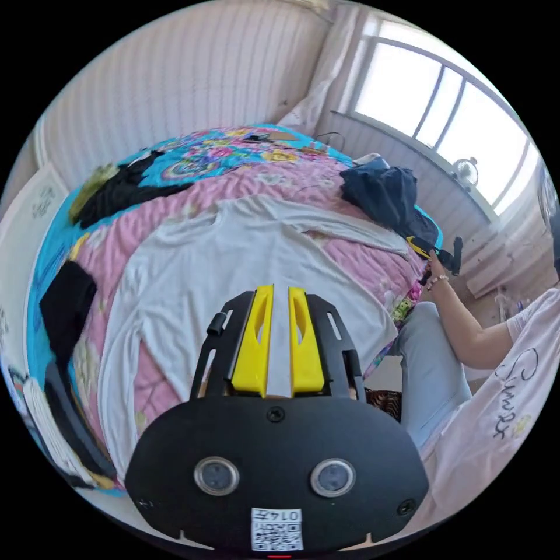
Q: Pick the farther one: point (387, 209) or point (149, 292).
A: Of the two, point (387, 209) and point (149, 292), the farther is point (387, 209).
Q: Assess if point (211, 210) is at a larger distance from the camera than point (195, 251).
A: Yes.
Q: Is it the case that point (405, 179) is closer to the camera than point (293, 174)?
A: Yes.
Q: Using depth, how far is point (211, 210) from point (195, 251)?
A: Going straight from point (211, 210) to point (195, 251) covers 216 mm.
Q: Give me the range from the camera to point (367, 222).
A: The scene depth at point (367, 222) is 718 mm.
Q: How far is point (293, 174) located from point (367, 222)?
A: In the real scene, point (293, 174) and point (367, 222) are separated by 510 mm, point to point.
